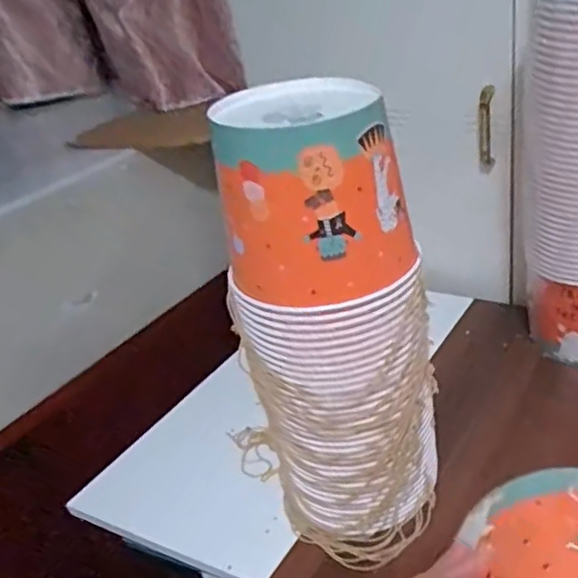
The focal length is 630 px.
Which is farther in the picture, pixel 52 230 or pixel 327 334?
pixel 52 230

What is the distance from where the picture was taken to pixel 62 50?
1831 mm

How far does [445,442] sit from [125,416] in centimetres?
52.4

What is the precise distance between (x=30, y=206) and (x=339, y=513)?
2.263ft

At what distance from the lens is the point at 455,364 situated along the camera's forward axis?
85.2cm

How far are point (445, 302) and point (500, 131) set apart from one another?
0.844ft

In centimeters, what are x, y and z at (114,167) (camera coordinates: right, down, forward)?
(-27.8, -19.2, 116.5)

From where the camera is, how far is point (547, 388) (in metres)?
0.79

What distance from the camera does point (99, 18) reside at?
5.234 ft

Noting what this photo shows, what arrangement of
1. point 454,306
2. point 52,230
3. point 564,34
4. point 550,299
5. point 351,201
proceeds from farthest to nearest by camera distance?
point 52,230, point 454,306, point 550,299, point 564,34, point 351,201

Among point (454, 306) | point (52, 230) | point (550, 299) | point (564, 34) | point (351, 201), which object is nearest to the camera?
point (351, 201)

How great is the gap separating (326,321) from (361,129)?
0.15m

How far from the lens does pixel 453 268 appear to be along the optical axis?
146.7cm

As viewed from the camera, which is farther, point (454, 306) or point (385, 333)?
point (454, 306)

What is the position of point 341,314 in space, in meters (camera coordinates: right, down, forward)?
(0.044, 0.022, 0.515)

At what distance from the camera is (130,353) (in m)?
1.08

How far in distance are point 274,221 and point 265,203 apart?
0.046ft

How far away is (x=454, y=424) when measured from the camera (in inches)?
29.52

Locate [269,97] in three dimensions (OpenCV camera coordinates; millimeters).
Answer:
(-11, -150, 549)

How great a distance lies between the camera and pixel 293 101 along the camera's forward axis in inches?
21.38

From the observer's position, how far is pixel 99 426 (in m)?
1.00

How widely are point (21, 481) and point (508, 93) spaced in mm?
869

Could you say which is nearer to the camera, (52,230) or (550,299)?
(550,299)
